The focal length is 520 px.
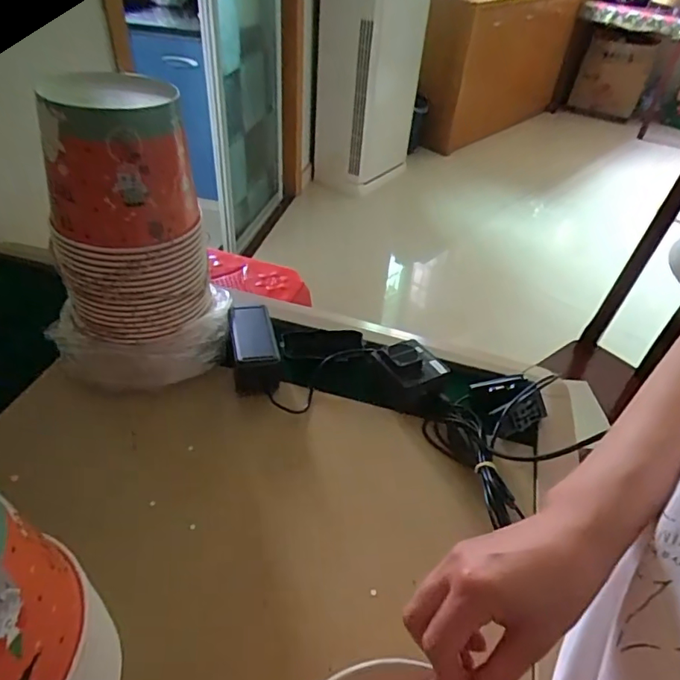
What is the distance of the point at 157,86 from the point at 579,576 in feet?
1.954

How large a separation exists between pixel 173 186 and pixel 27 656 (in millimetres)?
420

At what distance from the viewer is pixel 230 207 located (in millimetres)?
2465

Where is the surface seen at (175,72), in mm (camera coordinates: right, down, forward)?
(-748, -1217, 2357)

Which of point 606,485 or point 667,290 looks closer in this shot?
point 606,485

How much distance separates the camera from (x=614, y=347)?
126.2 cm

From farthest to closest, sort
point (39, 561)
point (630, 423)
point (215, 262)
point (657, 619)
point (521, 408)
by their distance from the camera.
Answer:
point (215, 262) > point (521, 408) > point (630, 423) > point (39, 561) > point (657, 619)

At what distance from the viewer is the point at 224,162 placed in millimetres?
2316

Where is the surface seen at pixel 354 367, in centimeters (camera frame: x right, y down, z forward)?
(1.9, 3.5, 66.9)

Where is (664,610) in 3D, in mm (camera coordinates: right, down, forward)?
(173, 144, 276)

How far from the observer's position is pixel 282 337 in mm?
694

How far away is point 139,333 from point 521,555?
471 millimetres

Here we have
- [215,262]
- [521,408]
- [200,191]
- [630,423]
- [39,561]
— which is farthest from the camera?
[200,191]

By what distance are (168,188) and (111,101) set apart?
0.112m

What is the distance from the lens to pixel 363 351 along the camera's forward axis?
68.3cm

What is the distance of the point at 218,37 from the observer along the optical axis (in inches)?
75.13

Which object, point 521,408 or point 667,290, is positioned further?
point 667,290

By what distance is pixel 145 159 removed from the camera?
0.504 m

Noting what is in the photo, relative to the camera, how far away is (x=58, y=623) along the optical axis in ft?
1.025

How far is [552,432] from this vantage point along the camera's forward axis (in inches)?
26.28

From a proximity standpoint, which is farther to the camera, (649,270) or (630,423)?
(649,270)

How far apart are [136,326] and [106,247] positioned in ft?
0.327

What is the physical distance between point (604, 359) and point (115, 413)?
3.693 ft
